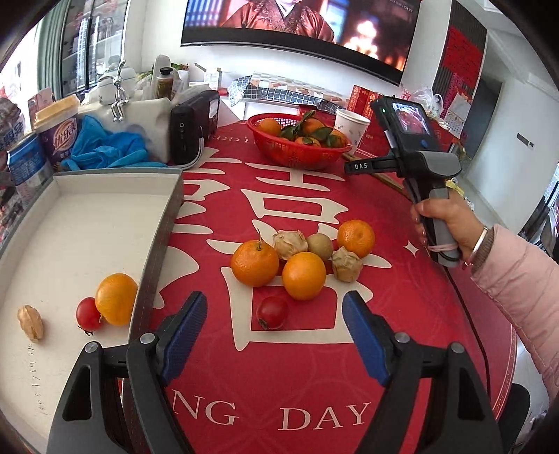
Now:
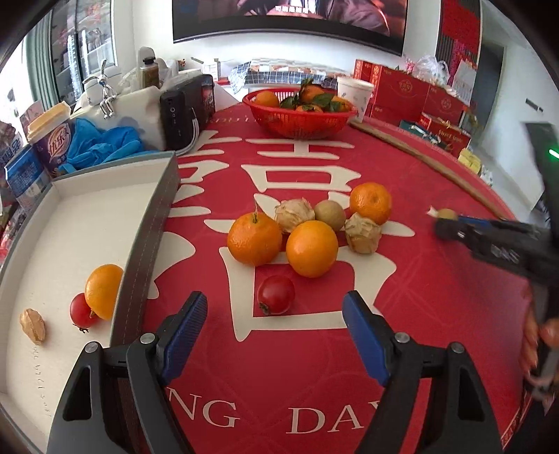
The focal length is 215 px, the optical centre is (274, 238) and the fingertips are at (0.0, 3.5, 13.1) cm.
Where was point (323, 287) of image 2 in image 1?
[312, 308]
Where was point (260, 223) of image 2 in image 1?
[262, 251]
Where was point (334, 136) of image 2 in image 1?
[327, 168]
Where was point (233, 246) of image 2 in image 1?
[237, 269]
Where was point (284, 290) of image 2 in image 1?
[280, 309]
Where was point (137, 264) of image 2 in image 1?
[149, 277]
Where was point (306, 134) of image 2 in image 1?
[302, 165]
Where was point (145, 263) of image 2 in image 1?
[154, 276]
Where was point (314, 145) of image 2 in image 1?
[308, 175]
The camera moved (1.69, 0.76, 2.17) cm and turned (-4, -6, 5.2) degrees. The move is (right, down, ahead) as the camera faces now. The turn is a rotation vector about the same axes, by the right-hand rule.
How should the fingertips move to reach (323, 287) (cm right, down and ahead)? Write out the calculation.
Same point in image 1: (312, 308)
Lens distortion: small
Without the rotation = (312, 308) rotated by (4, 6, -5.2) degrees = (340, 289)
Parallax in x = 340 - 323 = 17 px
Pixels from centre = 340 - 274 = 66 px
Depth = (focal length * move right - pixels from centre * move ahead) / parallax = (215 * 1.69 - 66 * 2.17) / 17 = (363.35 - 143.22) / 17 = 220.13 / 17 = 12.9 cm
Right of the camera ~ 3.1 cm
Down from the camera ~ 3.0 cm
Offset = (right, down, depth) - fingertips = (3.1, 3.0, 12.9) - (0.0, 3.5, 13.1) = (3.1, -0.5, -0.2) cm
Would closing now pinch that exact spot? maybe
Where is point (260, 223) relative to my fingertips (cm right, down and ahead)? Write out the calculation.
Same point in image 1: (262, 251)
Lens distortion: small
Without the rotation = (262, 251) rotated by (4, 6, -5.2) degrees = (285, 236)
Parallax in x = 285 - 260 = 25 px
Pixels from centre = 285 - 274 = 11 px
Depth = (focal length * move right - pixels from centre * move ahead) / parallax = (215 * 1.69 - 11 * 2.17) / 25 = (363.35 - 23.87) / 25 = 339.48 / 25 = 13.6 cm
Right of the camera = (x - centre x) * depth / focal length = (260 - 274) * 13.6 / 215 = -0.9 cm
Down from the camera = (y - centre y) * depth / focal length = (223 - 238) * 13.6 / 215 = -0.9 cm
Offset = (right, down, depth) - fingertips = (-0.9, -0.9, 13.6) - (0.0, 3.5, 13.1) = (-0.9, -4.4, 0.5) cm
Would closing now pinch that exact spot? no
